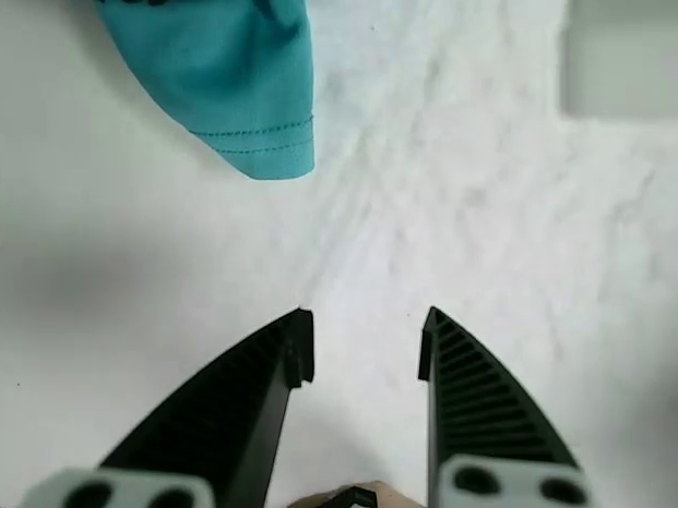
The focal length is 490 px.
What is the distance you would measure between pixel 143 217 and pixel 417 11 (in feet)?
0.434

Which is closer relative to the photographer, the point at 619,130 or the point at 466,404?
the point at 466,404

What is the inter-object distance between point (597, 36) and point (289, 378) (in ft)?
0.529

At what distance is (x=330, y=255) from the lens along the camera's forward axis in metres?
0.212

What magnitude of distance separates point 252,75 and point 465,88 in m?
0.079

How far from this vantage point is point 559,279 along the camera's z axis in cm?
21.8

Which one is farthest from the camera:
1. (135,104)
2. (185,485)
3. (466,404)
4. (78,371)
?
(78,371)

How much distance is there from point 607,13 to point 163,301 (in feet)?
0.684

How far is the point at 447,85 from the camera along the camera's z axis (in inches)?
7.26

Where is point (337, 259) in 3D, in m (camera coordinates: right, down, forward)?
(0.000, 0.003, 0.213)

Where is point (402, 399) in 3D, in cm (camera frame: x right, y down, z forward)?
(3.1, 7.2, 24.4)

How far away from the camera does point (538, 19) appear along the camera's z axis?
176 millimetres

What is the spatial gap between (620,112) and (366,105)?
9.7 cm

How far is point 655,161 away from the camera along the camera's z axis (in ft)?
0.647

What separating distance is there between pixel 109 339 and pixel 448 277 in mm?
157

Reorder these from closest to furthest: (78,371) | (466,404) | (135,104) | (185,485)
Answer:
1. (185,485)
2. (466,404)
3. (135,104)
4. (78,371)

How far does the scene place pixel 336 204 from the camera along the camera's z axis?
0.202m

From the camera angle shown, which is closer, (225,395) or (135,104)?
(225,395)

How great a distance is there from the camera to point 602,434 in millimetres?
255

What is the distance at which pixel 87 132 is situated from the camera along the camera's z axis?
18.9 cm

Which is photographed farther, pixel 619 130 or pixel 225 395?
pixel 619 130

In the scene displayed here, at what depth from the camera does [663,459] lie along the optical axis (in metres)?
0.262

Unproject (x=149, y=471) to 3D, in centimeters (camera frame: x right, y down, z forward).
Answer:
(-3.1, 3.5, 8.0)
